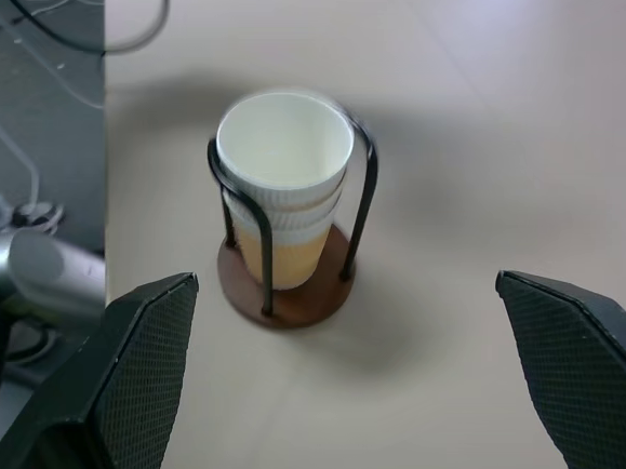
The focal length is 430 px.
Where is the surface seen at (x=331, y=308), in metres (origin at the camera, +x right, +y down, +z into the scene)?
(0.013, 0.053, 0.307)

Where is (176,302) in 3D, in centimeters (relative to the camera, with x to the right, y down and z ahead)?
(-2.9, 1.4, 8.8)

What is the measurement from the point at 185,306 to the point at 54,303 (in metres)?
0.42

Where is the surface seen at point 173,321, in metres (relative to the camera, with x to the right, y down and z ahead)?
(-0.028, 0.018, 0.086)

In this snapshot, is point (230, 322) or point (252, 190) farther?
point (230, 322)

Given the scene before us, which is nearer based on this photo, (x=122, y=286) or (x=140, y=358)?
(x=140, y=358)

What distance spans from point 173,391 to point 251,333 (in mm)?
217

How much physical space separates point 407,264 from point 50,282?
357 millimetres

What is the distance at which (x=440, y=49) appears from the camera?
0.52 metres

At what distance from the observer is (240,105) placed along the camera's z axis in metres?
0.23

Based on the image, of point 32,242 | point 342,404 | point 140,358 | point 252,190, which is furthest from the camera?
point 32,242

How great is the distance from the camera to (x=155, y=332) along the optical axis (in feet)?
0.25

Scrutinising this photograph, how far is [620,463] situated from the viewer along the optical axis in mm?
65

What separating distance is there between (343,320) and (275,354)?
5.5cm

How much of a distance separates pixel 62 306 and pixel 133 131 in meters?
0.20

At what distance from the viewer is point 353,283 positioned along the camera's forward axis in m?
0.32

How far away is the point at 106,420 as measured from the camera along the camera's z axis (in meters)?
0.06

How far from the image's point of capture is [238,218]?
0.787ft

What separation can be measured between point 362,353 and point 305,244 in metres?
0.10

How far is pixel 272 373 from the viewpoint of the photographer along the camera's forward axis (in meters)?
0.28

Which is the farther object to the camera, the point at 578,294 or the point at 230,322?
the point at 230,322

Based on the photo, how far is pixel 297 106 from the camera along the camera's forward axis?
0.24m

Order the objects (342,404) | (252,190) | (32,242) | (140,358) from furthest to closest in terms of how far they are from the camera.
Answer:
1. (32,242)
2. (342,404)
3. (252,190)
4. (140,358)
